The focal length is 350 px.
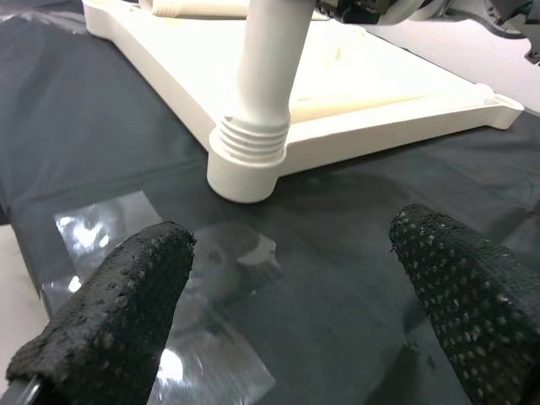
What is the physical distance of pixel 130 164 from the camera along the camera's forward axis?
28.2 cm

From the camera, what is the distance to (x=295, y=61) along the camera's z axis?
0.650 feet

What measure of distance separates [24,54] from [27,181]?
255 mm

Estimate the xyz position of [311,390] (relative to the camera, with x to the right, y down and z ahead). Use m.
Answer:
(0.020, 0.094, 0.170)

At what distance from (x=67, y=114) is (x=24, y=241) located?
165mm

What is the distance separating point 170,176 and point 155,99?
13.4 centimetres

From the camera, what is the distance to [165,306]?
0.08 metres

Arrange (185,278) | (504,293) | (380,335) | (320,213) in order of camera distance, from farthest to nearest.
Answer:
(320,213)
(380,335)
(185,278)
(504,293)

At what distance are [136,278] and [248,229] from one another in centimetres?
17.9

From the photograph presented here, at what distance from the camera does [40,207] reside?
0.763ft

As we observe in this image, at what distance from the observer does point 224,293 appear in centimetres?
20.6

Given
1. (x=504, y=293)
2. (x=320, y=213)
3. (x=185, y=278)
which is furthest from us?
(x=320, y=213)

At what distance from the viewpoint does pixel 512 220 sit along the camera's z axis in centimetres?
33.4

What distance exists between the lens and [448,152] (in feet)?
1.36

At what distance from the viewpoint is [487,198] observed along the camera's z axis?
0.35 m

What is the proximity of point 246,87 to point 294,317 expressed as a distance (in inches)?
5.45

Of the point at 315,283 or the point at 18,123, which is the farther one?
the point at 18,123

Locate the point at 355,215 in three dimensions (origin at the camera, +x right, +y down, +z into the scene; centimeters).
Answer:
(6.8, 1.1, 27.8)

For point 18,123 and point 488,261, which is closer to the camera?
point 488,261

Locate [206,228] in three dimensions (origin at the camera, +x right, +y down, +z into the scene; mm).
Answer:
(-46, 19, 239)

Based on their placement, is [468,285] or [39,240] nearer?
[468,285]

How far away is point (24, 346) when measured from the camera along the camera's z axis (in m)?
0.06

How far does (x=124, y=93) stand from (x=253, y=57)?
234 mm
